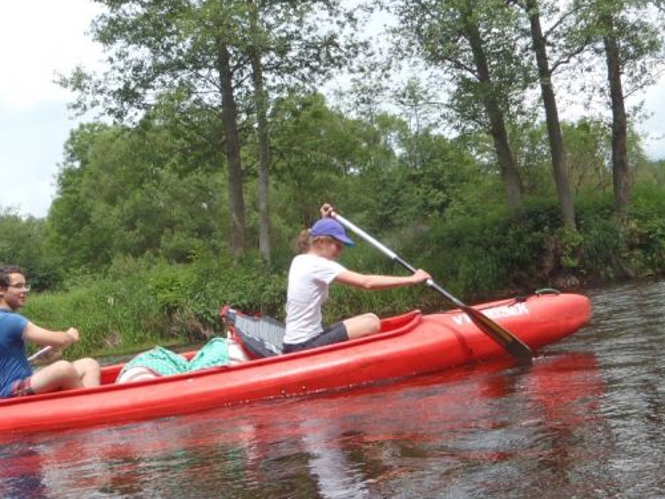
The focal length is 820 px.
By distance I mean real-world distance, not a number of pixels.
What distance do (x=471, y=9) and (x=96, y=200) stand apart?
1013 inches

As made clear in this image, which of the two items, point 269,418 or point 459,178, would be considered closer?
point 269,418

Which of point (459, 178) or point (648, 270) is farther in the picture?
point (459, 178)

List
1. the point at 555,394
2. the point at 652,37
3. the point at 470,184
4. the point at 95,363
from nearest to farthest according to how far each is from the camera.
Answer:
the point at 555,394 < the point at 95,363 < the point at 652,37 < the point at 470,184

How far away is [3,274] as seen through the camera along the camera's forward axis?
5851 mm

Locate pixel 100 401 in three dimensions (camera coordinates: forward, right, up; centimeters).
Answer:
(610, -176, -115)

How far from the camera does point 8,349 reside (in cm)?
618

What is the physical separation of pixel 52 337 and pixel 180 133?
12.4 metres

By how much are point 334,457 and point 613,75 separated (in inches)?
561

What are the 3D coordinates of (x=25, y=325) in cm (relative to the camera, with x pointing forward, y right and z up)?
(592, -227, -56)

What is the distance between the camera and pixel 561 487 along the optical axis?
10.4 ft

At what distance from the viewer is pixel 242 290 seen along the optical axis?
1676cm

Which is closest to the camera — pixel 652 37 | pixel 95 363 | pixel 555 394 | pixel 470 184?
pixel 555 394

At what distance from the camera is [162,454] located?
4.87 metres

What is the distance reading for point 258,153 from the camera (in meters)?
19.0

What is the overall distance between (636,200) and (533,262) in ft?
7.98

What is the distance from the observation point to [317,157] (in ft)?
59.8

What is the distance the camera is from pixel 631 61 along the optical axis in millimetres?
16259

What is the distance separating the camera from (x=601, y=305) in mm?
11349

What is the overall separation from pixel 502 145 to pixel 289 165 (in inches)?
182

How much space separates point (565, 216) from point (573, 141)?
12.9 feet

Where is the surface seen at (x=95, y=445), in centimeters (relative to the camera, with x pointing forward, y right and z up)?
(543, -160, -132)
